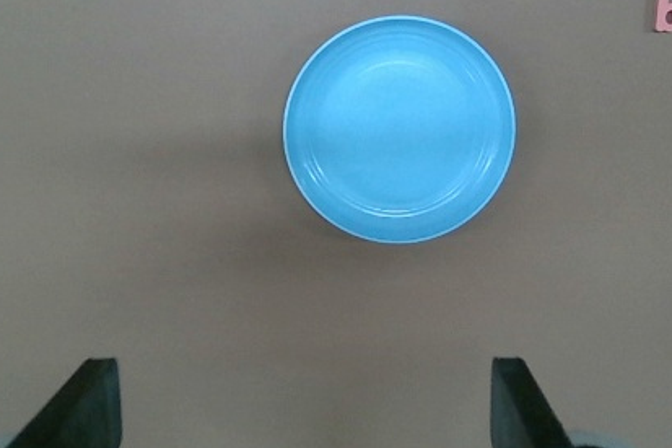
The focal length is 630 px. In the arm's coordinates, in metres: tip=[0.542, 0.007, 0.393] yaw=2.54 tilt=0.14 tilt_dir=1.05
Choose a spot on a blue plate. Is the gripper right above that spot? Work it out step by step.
Blue plate: pixel (399, 129)
Where the gripper would land: (329, 102)
Gap right in the image: about 0.060 m
Gap up in the image: about -0.026 m
Image right, in the arm's axes = (cos(yaw), sin(yaw)) = (cos(2.54), sin(2.54)) = (-0.824, 0.566)
Image up, in the arm's axes = (-sin(yaw), cos(yaw)) = (-0.566, -0.824)
Move = gap right * image right + gap up * image up = 0.060 * (-0.824, 0.566) + (-0.026) * (-0.566, -0.824) = (-0.035, 0.055) m
Target = tip + move = (0.542, 0.007) + (-0.035, 0.055) = (0.507, 0.062) m
Distance to move = sqrt((-0.035)^2 + 0.055^2) = 0.065 m
Lined up (within 0.02 m)? 0.065 >= 0.02, so no
